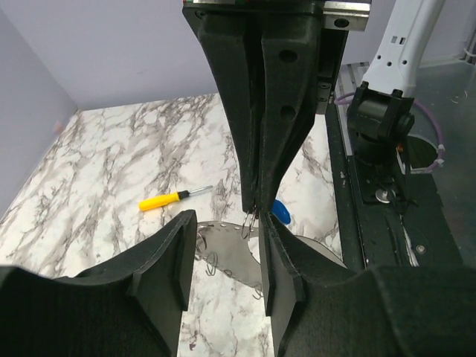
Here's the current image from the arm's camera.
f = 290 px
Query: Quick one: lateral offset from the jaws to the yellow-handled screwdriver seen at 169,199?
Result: Compared with the fingertips, the yellow-handled screwdriver seen at 169,199 sits off to the side by 0.126 meters to the left.
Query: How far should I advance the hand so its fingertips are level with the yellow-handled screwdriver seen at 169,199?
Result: Measured along the approach axis, the fingertips are short of the yellow-handled screwdriver seen at 169,199 by 0.248 meters.
